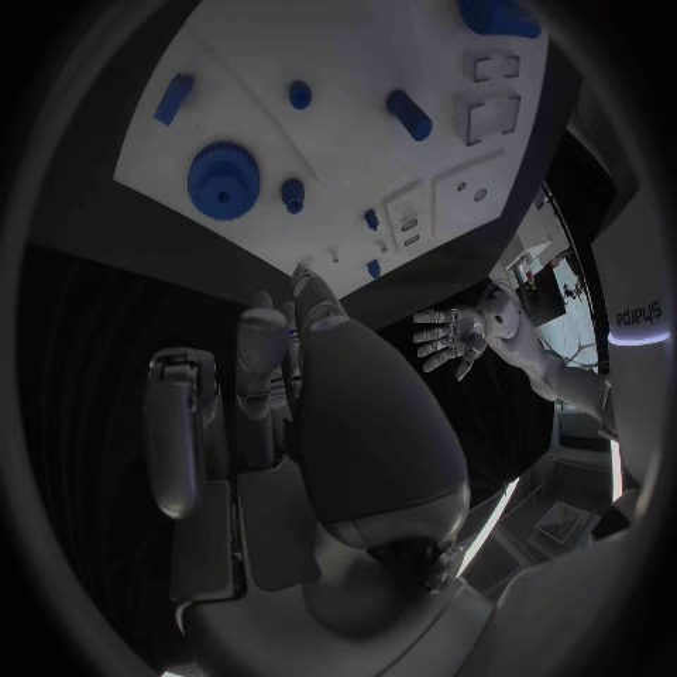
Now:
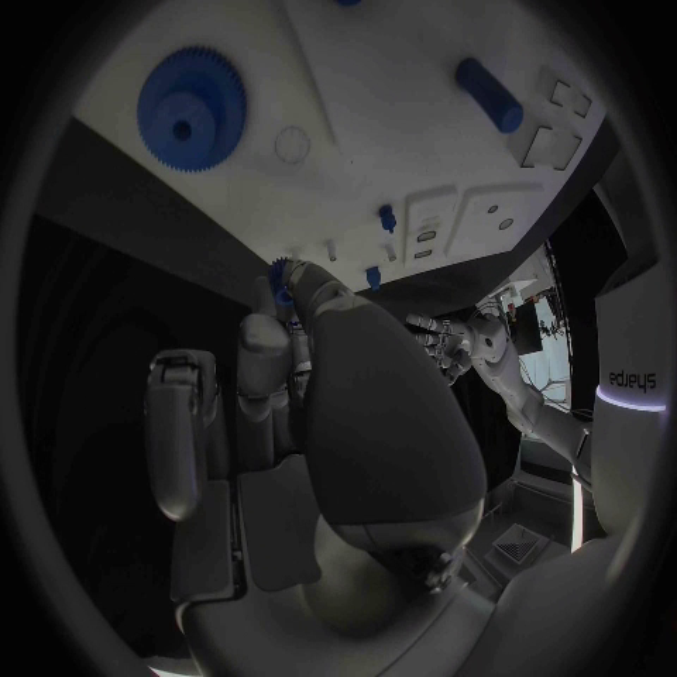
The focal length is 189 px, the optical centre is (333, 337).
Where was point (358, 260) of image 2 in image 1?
[358, 257]
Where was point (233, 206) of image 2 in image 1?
[258, 236]
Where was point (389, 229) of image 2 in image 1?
[374, 228]
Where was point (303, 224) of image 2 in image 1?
[310, 239]
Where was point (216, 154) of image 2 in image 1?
[245, 207]
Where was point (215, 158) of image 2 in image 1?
[244, 209]
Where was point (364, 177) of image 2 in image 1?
[346, 195]
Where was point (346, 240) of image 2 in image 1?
[344, 244]
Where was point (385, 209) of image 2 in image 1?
[369, 213]
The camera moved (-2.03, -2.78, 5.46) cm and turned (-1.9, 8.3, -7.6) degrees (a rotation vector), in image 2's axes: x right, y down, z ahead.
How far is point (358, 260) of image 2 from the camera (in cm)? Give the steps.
In image 1: (358, 257)
Lens distortion: too large to triangulate
Estimated depth ~ 24.0 cm
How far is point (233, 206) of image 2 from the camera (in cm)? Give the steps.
In image 1: (258, 236)
Lens distortion: too large to triangulate
Estimated depth ~ 12.6 cm
